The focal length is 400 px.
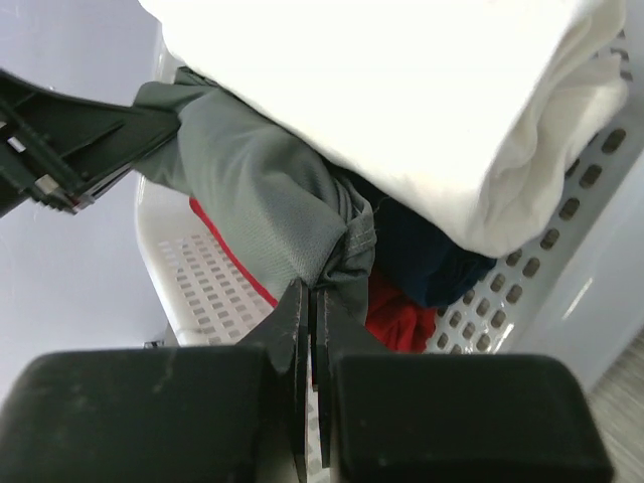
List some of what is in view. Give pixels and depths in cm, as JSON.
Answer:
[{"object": "grey-green t-shirt", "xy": [252, 191], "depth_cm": 14.9}, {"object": "white roll", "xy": [401, 101], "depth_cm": 12.9}]

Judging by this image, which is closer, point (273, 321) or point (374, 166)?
point (273, 321)

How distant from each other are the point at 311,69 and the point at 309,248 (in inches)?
2.91

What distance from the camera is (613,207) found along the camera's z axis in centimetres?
16.1

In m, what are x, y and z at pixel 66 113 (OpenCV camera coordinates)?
(-0.162, -0.081, 0.247)

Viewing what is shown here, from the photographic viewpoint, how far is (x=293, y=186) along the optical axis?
0.494 ft

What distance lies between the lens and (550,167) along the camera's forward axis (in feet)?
0.437

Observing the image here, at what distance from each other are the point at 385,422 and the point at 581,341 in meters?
0.180

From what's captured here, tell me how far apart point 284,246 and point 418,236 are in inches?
2.67

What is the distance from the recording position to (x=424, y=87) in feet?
0.404

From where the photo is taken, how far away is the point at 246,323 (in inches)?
10.16

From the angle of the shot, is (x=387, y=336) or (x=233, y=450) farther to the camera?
(x=387, y=336)

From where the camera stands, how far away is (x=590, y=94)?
0.127m

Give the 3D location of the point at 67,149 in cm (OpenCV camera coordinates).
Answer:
(-15.9, -5.7, 24.3)

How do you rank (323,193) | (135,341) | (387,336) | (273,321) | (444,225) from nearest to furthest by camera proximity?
(273,321), (444,225), (323,193), (387,336), (135,341)

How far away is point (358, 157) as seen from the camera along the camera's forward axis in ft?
0.485

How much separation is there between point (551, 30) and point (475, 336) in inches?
6.15

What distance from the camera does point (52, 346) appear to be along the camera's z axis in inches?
24.36
